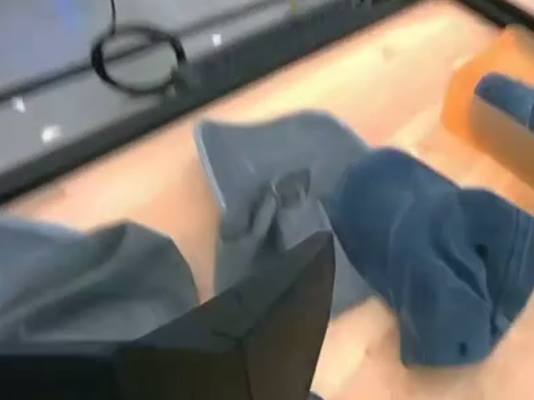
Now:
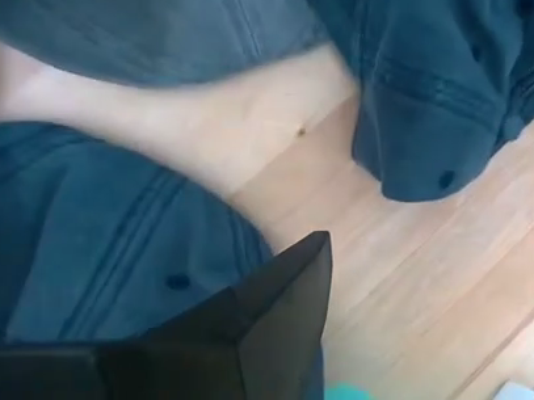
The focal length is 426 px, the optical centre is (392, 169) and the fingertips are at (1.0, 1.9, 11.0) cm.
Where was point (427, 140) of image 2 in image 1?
[443, 323]
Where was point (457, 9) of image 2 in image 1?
[441, 255]
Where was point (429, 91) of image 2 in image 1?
[436, 293]
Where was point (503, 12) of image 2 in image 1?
[467, 253]
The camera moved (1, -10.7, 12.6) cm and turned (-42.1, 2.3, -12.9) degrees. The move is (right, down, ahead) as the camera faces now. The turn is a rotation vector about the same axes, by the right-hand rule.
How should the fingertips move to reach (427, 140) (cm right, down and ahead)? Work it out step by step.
In image 1: (443, 323)
Lens distortion: small
Without the rotation = (443, 323) rotated by (42.1, -2.3, 12.9) degrees = (426, 4)
Disparity in y = 4 - 140 = -136 px
Pixels from centre = 4 - 169 = -165 px
Depth = (focal length * move down - pixels from centre * move ahead) / disparity = (426 * (-10.7) - (-165) * 12.6) / (-136) = (-4558.2 - (-2079)) / (-136) = -2479.2 / (-136) = 18.2 cm
Right of the camera = (x - centre x) * depth / focal length = (427 - 392) * 18.2 / 426 = 1.5 cm
Down from the camera = (y - centre y) * depth / focal length = (140 - 169) * 18.2 / 426 = -1.2 cm
From the fingertips = (right, down, depth) - fingertips = (1.5, -1.2, 18.2) - (1.0, 1.9, 11.0) = (0.5, -3.1, 7.2) cm
Between the fingers? no
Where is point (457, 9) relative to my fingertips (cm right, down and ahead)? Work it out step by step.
In image 1: (441, 255)
Lens distortion: small
Without the rotation = (441, 255) rotated by (42.1, -2.3, 12.9) degrees = (445, -71)
Disparity in y = -71 - 9 = -80 px
Pixels from centre = -71 - 169 = -240 px
Depth = (focal length * move down - pixels from centre * move ahead) / disparity = (426 * (-10.7) - (-240) * 12.6) / (-80) = (-4558.2 - (-3024)) / (-80) = -1534.2 / (-80) = 19.2 cm
Right of the camera = (x - centre x) * depth / focal length = (457 - 392) * 19.2 / 426 = 2.9 cm
Down from the camera = (y - centre y) * depth / focal length = (9 - 169) * 19.2 / 426 = -7.2 cm
From the fingertips = (right, down, depth) - fingertips = (2.9, -7.2, 19.2) - (1.0, 1.9, 11.0) = (1.9, -9.1, 8.2) cm
Between the fingers? no
